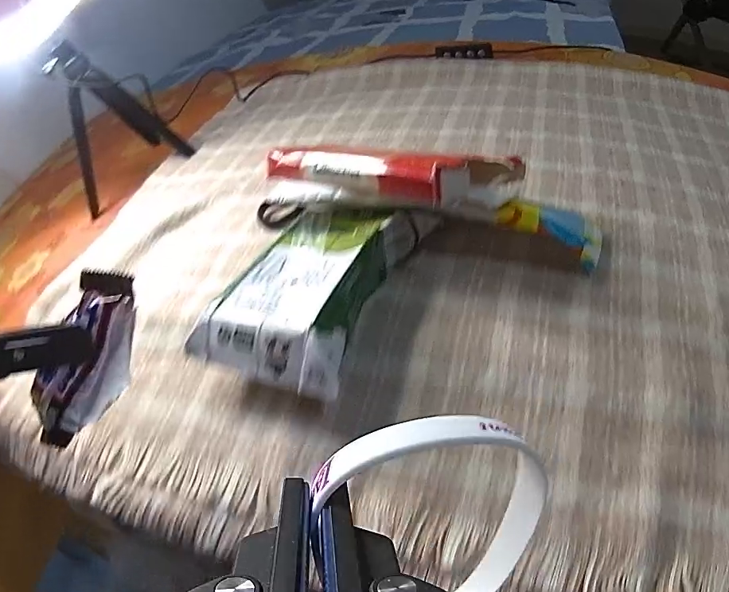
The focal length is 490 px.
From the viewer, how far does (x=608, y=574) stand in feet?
0.498

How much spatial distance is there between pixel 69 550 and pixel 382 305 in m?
0.581

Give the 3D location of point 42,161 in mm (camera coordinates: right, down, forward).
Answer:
(-618, -291, 791)

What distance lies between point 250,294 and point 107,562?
1.591 feet

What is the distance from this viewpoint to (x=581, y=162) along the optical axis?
0.333 metres

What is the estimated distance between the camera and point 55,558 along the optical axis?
50.6 cm

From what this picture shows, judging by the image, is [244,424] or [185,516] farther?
[244,424]

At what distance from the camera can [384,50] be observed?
617mm

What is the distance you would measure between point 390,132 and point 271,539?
1.245 ft

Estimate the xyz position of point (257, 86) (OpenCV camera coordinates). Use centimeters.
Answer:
(-13.1, -27.6, 58.6)

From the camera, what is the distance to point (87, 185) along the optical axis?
466 millimetres

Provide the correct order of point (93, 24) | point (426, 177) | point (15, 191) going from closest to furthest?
point (426, 177), point (15, 191), point (93, 24)

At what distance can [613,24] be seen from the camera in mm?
644

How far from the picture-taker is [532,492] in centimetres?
12.2

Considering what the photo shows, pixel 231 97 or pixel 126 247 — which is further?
pixel 231 97

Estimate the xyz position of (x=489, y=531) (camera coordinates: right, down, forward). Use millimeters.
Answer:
(52, 92, 176)

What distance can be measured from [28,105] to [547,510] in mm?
1027

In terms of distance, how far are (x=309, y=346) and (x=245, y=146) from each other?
0.318m

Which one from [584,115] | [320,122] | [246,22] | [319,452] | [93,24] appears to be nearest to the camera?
[319,452]

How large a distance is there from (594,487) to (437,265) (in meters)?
0.153

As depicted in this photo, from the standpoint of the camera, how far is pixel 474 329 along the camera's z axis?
9.67 inches

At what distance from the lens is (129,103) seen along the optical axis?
1.482ft

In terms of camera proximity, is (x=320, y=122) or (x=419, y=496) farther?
(x=320, y=122)
